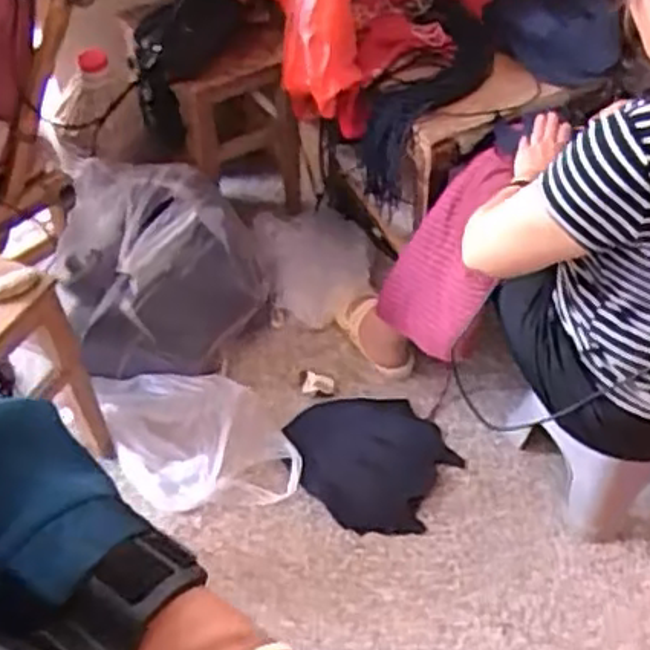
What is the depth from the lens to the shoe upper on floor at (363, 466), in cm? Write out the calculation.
Edges: (301, 463), (465, 463)
Actual size across the line of sight: about 27.2 cm
Apparent size = 465 - 301 = 164 px
Focal length: about 890 px
Depth = focal length * actual size / apparent size = 890 * 27.2 / 164 = 147.6 cm
